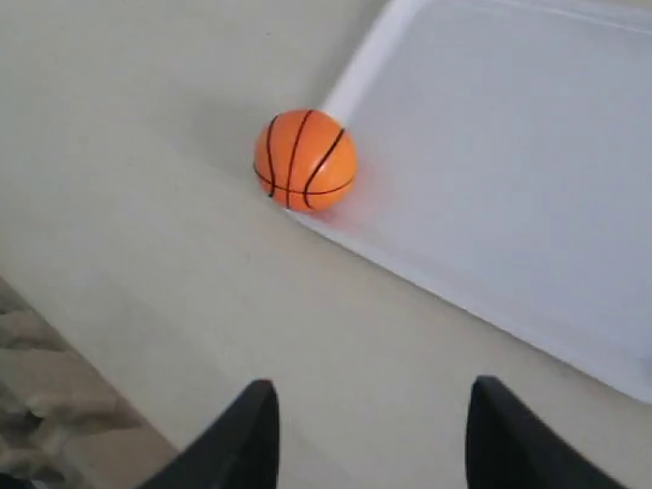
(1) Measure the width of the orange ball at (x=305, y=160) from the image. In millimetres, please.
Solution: 57 mm
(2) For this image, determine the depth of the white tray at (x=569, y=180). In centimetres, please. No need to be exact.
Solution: 33 cm
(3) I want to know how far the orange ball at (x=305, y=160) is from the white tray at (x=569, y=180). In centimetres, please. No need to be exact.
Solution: 14 cm
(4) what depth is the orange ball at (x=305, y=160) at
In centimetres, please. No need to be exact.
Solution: 32 cm
